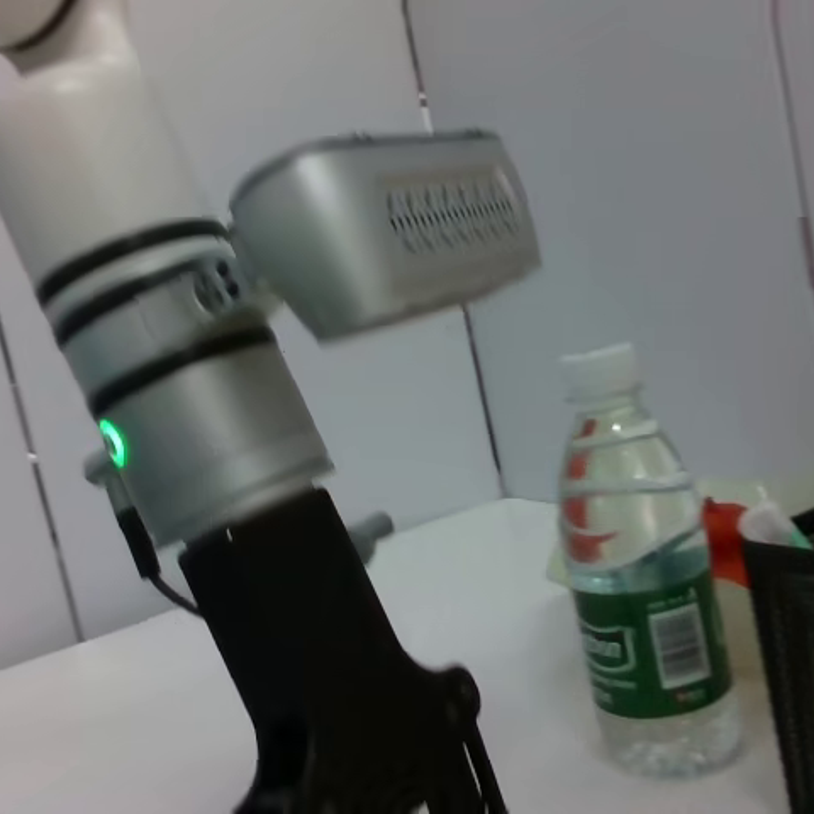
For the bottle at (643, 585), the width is 6.0 cm.
